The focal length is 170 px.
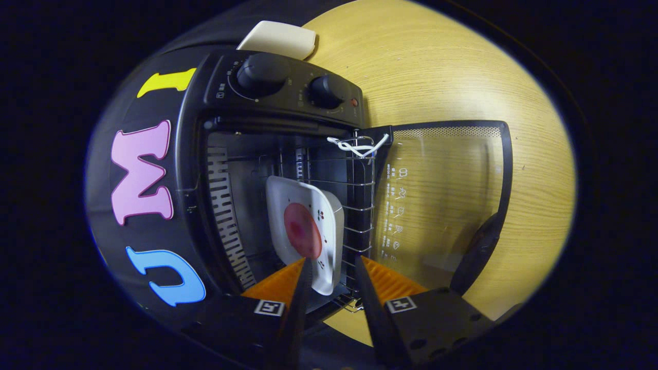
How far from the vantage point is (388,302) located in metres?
0.06

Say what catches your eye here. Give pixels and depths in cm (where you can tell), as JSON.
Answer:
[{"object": "rack", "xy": [354, 205], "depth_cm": 18.0}, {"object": "wooden table", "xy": [436, 67]}]

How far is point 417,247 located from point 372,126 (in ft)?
0.63

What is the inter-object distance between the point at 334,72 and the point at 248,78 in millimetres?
208

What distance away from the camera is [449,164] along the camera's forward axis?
0.487ft

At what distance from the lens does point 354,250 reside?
0.19m

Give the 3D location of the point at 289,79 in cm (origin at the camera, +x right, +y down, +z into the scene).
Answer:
(-3.6, -10.5, 10.5)

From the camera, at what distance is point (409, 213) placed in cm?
18.9

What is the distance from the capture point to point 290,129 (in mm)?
124

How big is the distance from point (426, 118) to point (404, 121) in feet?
0.09

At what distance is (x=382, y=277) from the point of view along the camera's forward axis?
0.10 m

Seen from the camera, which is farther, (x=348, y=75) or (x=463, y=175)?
(x=348, y=75)

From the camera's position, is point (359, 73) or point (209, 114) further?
point (359, 73)

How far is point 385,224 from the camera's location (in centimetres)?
21.3

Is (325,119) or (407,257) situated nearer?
(325,119)

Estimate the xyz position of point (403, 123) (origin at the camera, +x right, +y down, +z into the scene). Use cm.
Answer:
(8.4, -9.4, 17.5)

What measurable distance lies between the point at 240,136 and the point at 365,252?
0.608 feet

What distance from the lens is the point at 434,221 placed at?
0.556 ft
